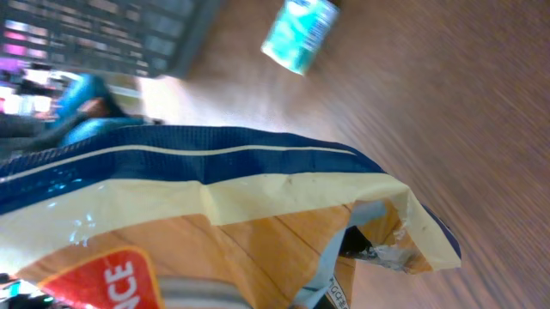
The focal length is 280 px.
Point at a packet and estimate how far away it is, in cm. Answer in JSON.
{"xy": [306, 17], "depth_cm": 28.2}
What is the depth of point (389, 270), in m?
0.227
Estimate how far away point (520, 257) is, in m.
0.172
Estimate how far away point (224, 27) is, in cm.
44.8
